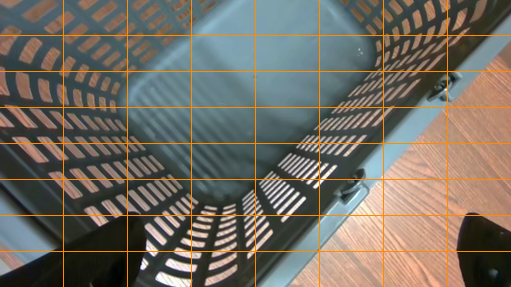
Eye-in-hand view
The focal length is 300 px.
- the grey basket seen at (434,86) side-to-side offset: right by 10.6 centimeters
